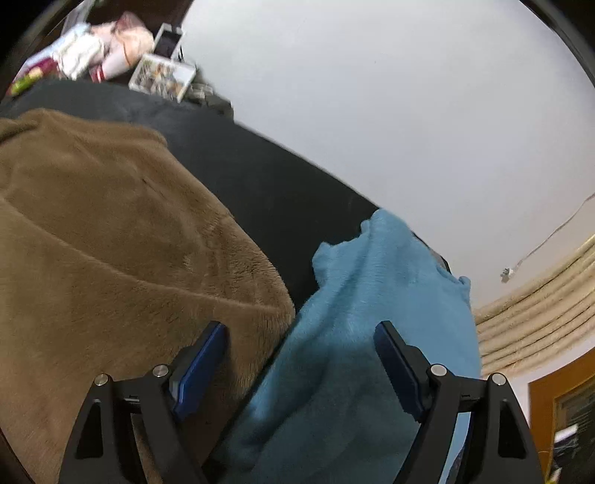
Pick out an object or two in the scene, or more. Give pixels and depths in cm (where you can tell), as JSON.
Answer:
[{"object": "beige curtain", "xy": [539, 309]}, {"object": "brown fleece", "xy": [112, 242], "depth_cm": 11.9}, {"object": "blue fleece garment", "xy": [364, 317], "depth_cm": 13.7}]

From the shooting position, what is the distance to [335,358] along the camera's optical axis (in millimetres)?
120

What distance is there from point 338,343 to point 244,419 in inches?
2.70

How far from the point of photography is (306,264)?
216mm

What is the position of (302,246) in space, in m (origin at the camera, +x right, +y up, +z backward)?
(0.001, 0.015, -0.226)

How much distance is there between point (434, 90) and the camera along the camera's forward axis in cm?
45.4

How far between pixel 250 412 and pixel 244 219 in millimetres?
164

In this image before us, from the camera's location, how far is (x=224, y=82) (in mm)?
687

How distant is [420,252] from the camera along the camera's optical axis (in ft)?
0.62

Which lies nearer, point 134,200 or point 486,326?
point 134,200

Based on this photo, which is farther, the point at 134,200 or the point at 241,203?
the point at 241,203

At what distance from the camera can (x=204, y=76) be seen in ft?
2.22

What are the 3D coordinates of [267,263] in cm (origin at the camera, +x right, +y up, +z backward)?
(-2.2, -0.1, -14.6)

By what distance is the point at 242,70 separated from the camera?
0.63 meters

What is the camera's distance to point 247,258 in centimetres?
14.4

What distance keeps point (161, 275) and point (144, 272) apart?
13 millimetres

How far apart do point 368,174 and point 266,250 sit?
2.159 feet

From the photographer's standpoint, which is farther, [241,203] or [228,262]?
[241,203]
